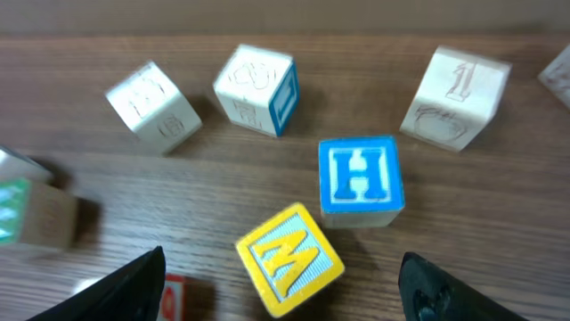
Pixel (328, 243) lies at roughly 11.0 cm from the camera.
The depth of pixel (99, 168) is 17.4 cm.
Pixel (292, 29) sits 19.6 cm from the camera.
